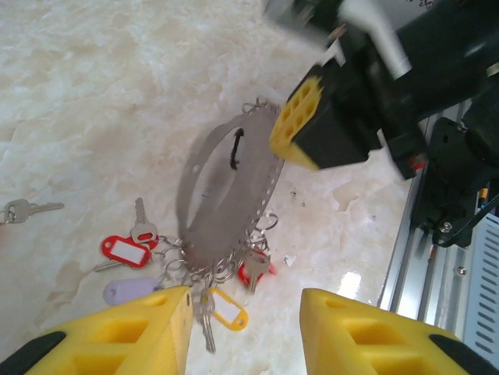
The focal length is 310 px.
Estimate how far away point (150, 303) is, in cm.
8.0
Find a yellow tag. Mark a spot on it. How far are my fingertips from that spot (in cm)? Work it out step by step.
Where the fingertips would meet: at (246, 302), depth ≈ 9.4 cm
Yellow tag: at (229, 312), depth ≈ 29.1 cm
Ahead = object depth - fingertip depth = 29.1 - 9.4 = 19.7 cm
Right of the fingertips ≈ -1.5 cm
Down from the fingertips ≈ 8.2 cm
Straight-line distance = sqrt(ahead^2 + right^2 + down^2) = sqrt(19.7^2 + (-1.5)^2 + 8.2^2) = 21.4 cm
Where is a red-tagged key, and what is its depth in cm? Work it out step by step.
Location: (120, 249)
Opposite edges: (103, 242), (149, 259)
Span in pixels = sqrt((149 - 103)^2 + (259 - 242)^2) = 49 px
Physical span ≈ 4.9 cm
Depth = focal length * physical span / span in pixels = 310 * 4.9 / 49 = 31.0 cm
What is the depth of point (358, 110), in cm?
18.8
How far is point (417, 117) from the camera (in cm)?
18.1
